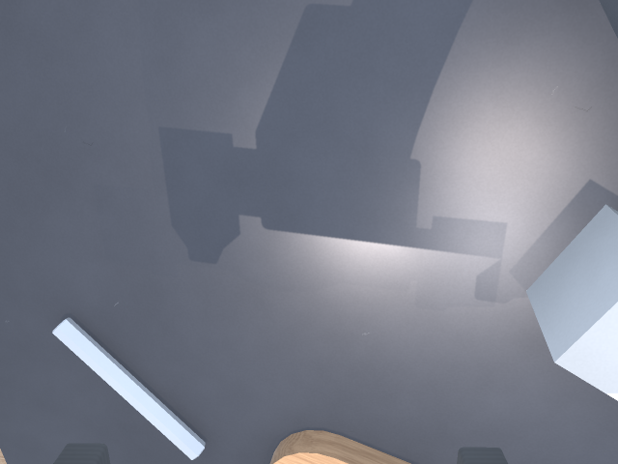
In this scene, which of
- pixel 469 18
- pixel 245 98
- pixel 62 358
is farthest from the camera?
pixel 62 358

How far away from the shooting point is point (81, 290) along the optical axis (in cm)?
20.3

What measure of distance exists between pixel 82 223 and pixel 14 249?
0.04 m

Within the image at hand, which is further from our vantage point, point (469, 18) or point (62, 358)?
point (62, 358)

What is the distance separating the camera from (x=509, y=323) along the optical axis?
0.545ft

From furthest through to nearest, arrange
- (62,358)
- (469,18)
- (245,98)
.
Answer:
(62,358) → (245,98) → (469,18)

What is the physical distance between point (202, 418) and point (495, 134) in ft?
0.55

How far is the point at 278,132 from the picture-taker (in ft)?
0.52

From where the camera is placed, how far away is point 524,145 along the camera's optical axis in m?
0.14

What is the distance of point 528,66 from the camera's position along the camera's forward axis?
0.14 meters

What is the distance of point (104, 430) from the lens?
232 mm

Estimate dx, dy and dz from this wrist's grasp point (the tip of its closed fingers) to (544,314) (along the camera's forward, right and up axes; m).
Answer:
(0.025, 0.076, 0.031)

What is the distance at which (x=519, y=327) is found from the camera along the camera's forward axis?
16.6 centimetres

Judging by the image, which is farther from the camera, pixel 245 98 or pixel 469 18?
pixel 245 98

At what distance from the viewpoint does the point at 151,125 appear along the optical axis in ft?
0.55

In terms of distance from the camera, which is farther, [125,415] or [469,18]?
[125,415]

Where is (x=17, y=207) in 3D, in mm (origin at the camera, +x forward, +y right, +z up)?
(194, -117, 10)

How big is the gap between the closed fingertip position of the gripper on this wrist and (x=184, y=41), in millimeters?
127

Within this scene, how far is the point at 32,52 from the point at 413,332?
16.7cm

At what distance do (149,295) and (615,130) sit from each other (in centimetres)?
17.2

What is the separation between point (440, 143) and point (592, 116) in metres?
0.04

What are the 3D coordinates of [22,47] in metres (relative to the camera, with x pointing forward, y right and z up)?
(0.168, -0.100, 0.064)

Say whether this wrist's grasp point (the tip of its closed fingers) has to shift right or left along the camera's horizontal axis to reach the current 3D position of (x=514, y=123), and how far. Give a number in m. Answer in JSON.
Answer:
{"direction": "right", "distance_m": 0.067}

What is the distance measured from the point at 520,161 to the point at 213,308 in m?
0.12

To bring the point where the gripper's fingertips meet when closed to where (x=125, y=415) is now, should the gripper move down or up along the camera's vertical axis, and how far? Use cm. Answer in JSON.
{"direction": "down", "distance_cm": 3.0}

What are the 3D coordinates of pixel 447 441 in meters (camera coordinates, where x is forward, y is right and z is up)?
(0.190, 0.055, -0.083)

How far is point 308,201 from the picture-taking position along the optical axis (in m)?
0.17
